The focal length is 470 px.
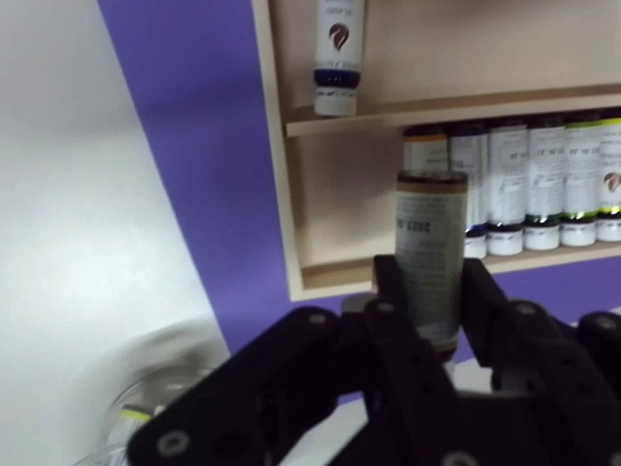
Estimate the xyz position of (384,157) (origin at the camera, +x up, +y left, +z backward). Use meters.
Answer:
(0.042, -0.042, -0.264)

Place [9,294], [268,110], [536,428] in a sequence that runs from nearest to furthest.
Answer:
[536,428]
[268,110]
[9,294]

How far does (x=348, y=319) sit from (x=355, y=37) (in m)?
0.16

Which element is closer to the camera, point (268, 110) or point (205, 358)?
point (268, 110)

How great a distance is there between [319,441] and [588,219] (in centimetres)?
21.6

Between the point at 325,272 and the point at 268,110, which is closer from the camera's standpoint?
the point at 268,110

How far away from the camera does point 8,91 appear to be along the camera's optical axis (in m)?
0.24

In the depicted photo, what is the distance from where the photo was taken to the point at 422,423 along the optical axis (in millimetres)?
76

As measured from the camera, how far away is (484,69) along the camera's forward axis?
26.6 centimetres

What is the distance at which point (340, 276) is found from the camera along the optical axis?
0.881 feet

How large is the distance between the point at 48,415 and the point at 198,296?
0.351 ft

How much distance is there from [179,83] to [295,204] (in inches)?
3.36

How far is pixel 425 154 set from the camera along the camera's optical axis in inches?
9.80

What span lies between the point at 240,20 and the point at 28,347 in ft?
0.68

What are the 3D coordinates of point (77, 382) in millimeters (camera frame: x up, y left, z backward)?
(-84, 130, -276)

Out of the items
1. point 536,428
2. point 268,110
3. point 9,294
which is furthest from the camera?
point 9,294

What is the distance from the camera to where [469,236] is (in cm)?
26.1

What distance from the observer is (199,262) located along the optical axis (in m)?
0.27

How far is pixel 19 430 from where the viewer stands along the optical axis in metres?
0.28

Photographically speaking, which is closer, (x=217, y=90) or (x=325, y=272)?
(x=217, y=90)

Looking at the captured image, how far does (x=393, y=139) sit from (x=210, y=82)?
0.10 metres

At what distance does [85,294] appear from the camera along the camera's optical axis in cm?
26.5

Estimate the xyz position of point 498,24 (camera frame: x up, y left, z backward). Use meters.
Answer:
(0.118, -0.106, -0.261)
